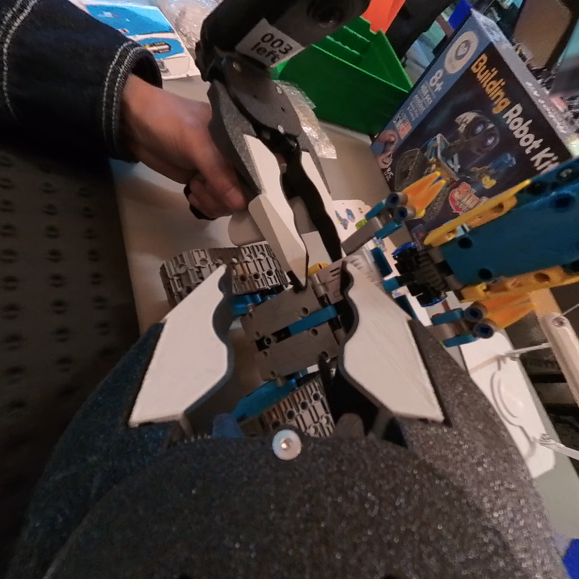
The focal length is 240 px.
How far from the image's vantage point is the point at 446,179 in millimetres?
403

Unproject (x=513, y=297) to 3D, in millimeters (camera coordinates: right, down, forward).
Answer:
(94, 3, 102)

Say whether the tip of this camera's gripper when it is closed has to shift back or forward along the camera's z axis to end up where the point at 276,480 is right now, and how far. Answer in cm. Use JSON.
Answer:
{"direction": "back", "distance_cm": 10.6}

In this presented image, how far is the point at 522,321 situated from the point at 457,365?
9.032 feet

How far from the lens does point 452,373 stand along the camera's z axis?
0.071 meters

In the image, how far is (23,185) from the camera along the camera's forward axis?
0.197 m

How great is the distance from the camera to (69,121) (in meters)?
0.186

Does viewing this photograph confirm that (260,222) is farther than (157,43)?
No

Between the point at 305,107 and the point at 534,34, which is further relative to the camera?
the point at 534,34

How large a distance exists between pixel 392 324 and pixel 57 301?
0.230 metres

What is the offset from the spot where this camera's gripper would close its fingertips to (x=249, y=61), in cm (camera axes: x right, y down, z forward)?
(-2.7, -14.6, 1.9)

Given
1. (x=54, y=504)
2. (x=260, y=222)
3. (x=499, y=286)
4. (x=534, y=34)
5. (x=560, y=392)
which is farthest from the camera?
(x=560, y=392)

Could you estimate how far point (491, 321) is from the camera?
0.353 ft

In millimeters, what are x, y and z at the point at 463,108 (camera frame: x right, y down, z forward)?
(265, -274, 369)

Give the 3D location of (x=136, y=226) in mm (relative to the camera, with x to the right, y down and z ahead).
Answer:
(-158, -65, 250)

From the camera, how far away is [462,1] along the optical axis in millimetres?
1506

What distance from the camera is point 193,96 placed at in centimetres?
35.2

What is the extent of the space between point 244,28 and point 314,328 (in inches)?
7.52

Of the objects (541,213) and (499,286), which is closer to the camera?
(541,213)

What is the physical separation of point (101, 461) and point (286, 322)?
0.130 m

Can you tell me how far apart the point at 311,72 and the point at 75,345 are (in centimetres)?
48.6

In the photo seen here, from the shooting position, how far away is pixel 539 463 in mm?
391

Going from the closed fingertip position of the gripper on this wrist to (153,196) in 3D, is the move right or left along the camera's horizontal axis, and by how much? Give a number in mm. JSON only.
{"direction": "left", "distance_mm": 150}

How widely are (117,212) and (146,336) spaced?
0.695 ft

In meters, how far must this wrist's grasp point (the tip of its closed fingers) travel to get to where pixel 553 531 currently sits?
0.568

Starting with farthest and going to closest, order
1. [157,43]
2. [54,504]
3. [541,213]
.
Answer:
[157,43] → [541,213] → [54,504]

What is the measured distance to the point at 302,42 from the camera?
16.1 cm
